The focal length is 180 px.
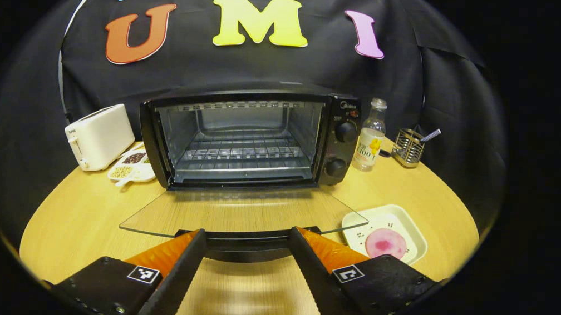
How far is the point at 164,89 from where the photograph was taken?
1.666ft

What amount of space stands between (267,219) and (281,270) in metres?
0.100

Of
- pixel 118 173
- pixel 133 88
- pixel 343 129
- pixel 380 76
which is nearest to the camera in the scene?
pixel 343 129

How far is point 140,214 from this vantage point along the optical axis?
229 millimetres

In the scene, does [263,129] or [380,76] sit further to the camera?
[380,76]

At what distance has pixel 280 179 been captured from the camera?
0.309 m

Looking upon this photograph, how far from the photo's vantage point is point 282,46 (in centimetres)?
55.6

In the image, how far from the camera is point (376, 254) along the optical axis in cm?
20.0

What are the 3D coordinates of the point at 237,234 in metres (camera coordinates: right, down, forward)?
(-0.035, 0.076, 0.137)

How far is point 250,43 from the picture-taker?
523mm

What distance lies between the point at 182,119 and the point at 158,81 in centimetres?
37.5

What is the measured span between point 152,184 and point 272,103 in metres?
0.317

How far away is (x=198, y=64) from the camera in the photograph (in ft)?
1.667

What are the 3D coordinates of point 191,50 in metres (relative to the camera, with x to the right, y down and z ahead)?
(-0.298, -0.445, 0.473)

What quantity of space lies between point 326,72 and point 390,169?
48.7 centimetres

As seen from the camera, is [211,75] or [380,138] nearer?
[380,138]

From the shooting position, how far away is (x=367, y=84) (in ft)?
2.294

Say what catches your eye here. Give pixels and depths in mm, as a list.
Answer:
- open oven [243,140]: 423 mm
